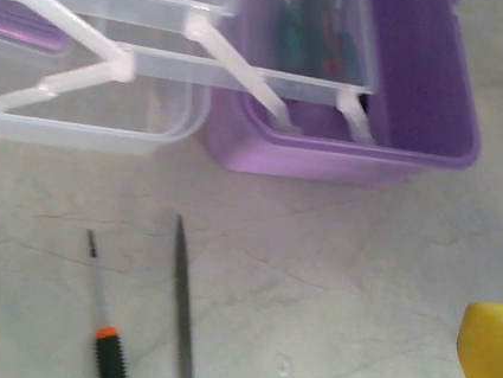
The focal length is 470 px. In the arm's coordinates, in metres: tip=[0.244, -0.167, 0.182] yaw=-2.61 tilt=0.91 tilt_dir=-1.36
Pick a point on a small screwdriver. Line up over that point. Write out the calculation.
Small screwdriver: at (111, 366)
Spot straight below the gripper: (105, 339)
Error right in the image ≈ 0.005 m
Error up in the image ≈ -0.012 m
Image right, in the arm's axes = (cos(yaw), sin(yaw)) = (cos(-2.61), sin(-2.61)) = (-0.862, -0.507)
Image up, in the arm's axes = (-sin(yaw), cos(yaw)) = (0.507, -0.862)
Move = error right * image right + error up * image up = 0.005 * (-0.862, -0.507) + (-0.012) * (0.507, -0.862) = (-0.010, 0.008) m
New position = tip + move = (0.244, -0.167) + (-0.010, 0.008) = (0.234, -0.159) m
Distance to move = sqrt((-0.010)^2 + 0.008^2) = 0.013 m
Lined up already (within 0.02 m)? 0.013 < 0.02, so yes
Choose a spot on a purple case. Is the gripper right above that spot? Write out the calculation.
Purple case: at (421, 114)
Spot straight below the gripper: (105, 339)
Error right in the image ≈ 0.187 m
Error up in the image ≈ 0.136 m
Image right, in the arm's axes = (cos(yaw), sin(yaw)) = (cos(-2.61), sin(-2.61)) = (-0.862, -0.507)
Image up, in the arm's axes = (-sin(yaw), cos(yaw)) = (0.507, -0.862)
Move = error right * image right + error up * image up = 0.187 * (-0.862, -0.507) + 0.136 * (0.507, -0.862) = (-0.092, -0.212) m
New position = tip + move = (0.244, -0.167) + (-0.092, -0.212) = (0.152, -0.379) m
Distance to move = sqrt((-0.092)^2 + (-0.212)^2) = 0.231 m
Lined up (within 0.02 m)? 0.231 >= 0.02, so no
